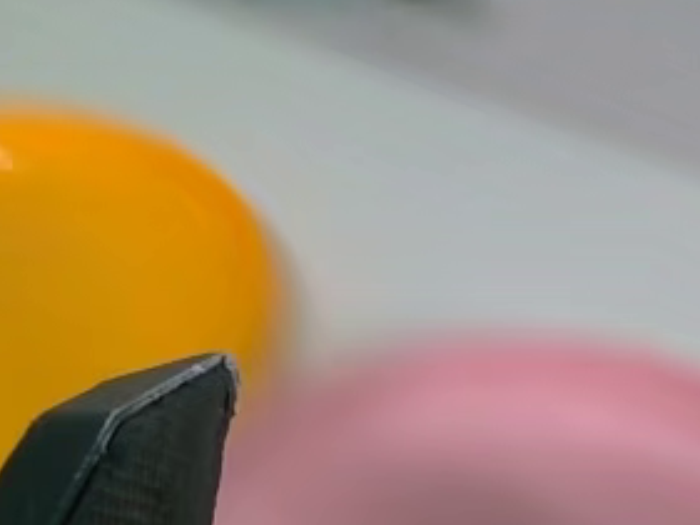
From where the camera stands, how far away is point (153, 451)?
0.082 m

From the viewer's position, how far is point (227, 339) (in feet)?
0.908

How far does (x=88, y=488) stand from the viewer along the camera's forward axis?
70mm

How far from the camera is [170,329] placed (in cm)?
28.6

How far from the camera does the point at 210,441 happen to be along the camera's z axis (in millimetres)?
97

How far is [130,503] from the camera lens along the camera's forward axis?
7.7 cm

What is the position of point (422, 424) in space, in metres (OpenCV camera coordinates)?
(0.019, 0.042, 0.256)

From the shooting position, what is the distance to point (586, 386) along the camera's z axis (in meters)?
0.259

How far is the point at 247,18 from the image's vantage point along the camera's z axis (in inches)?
18.15

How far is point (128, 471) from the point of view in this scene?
77 mm
